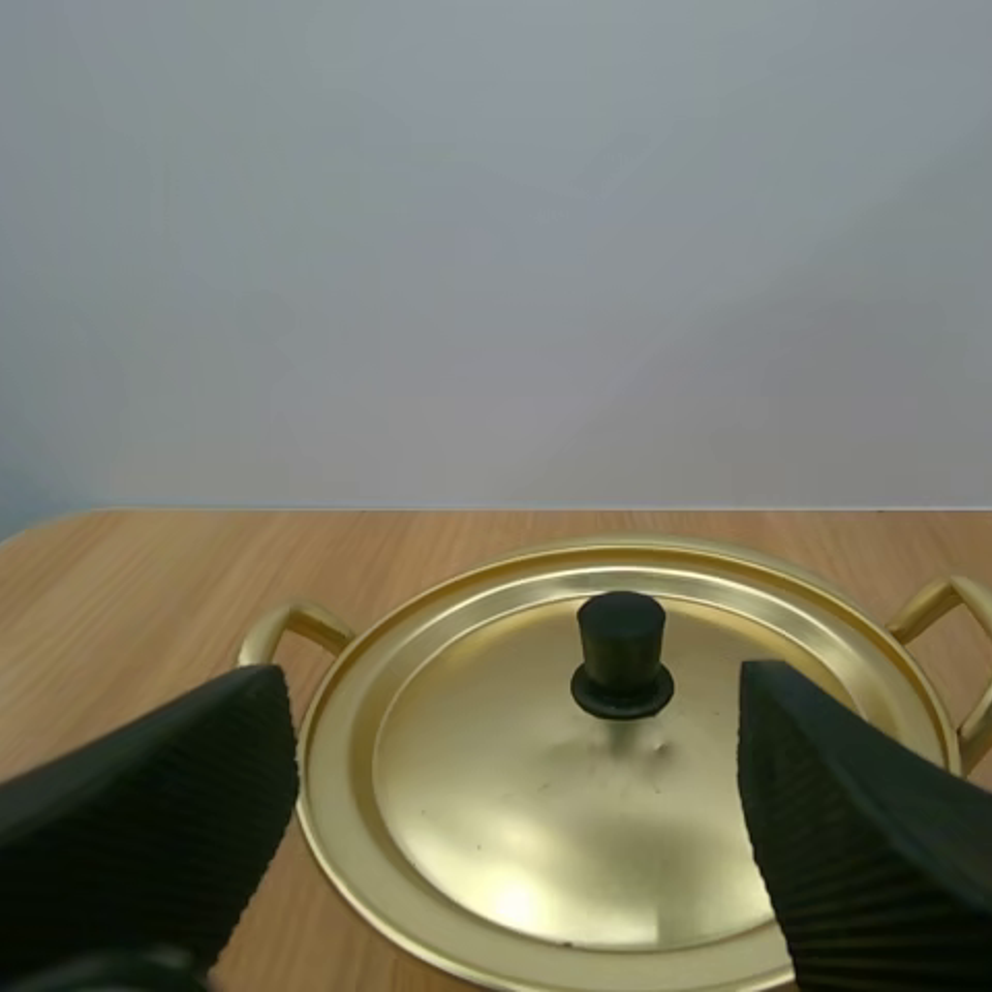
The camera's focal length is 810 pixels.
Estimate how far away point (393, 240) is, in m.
0.378
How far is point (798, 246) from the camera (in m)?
0.372
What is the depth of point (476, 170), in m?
0.360
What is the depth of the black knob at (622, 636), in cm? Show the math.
Real size ≈ 3.2 cm
Edge pixels: (622, 592), (622, 718)
Size in pixels = 718 − 592 = 126 px
Distance = focal length × real size ÷ size in pixels = 810 × 3.2 ÷ 126 = 20.6 cm
